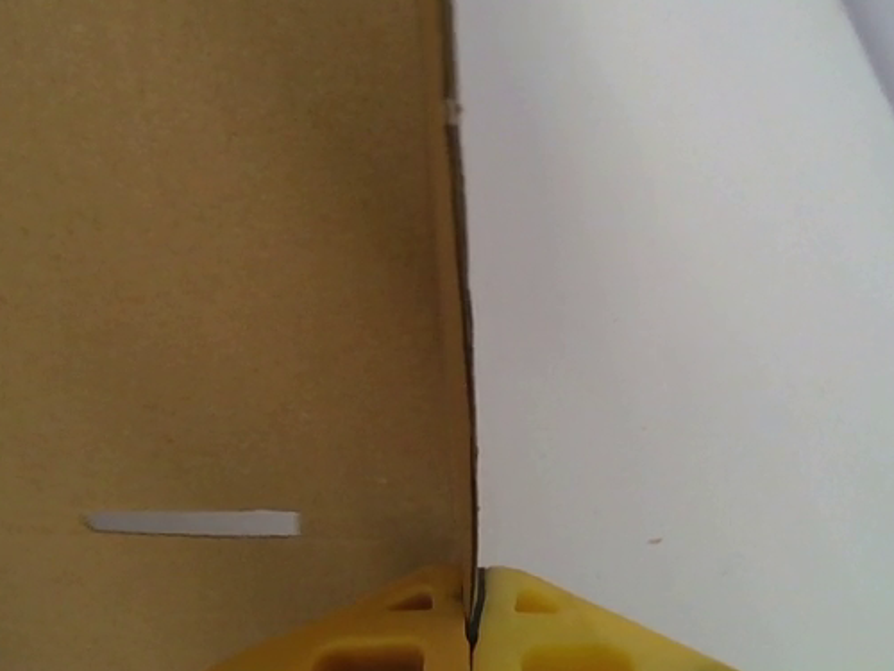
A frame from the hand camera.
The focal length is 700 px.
Compute the displacement from the fingertips to the cardboard seen at (151, 249) in the end-effector frame. -> left by 6.1 cm / up by 3.3 cm / forward by 5.5 cm
For alignment with the small white strip seen at (206, 525), what lateral step should the arm take? -> left by 5.5 cm
Tell me whether the jaws would still fall short of the small white strip seen at (206, 525) once pushed 5.3 cm along their axis. Write 1 for yes and 0 for no. -> 0
